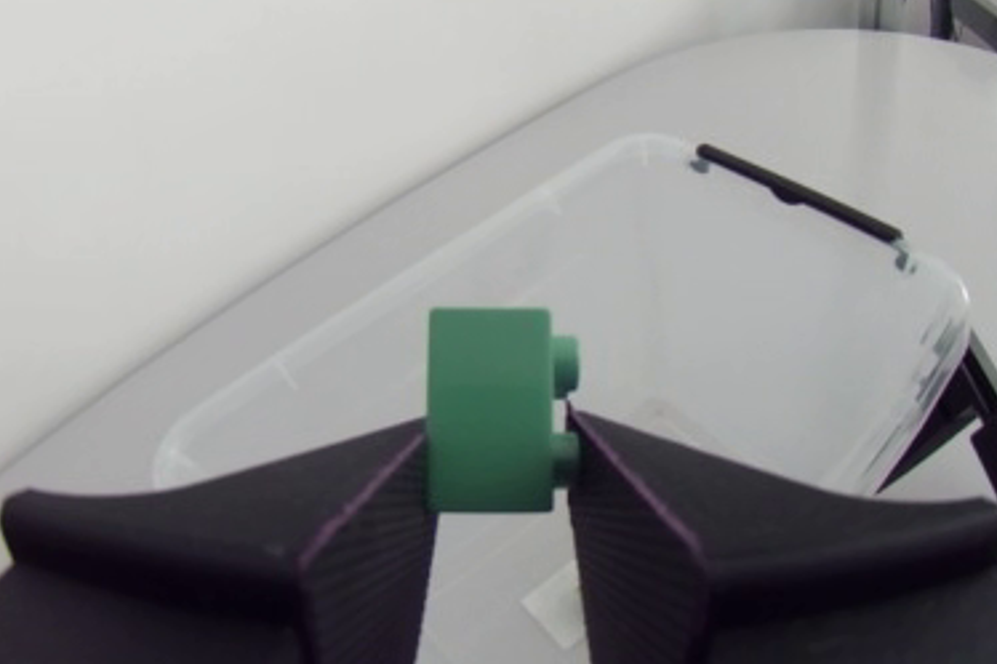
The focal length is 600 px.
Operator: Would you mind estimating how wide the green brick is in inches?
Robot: 0.8in
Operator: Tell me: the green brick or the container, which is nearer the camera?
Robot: the green brick
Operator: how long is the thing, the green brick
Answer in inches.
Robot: 1.4in
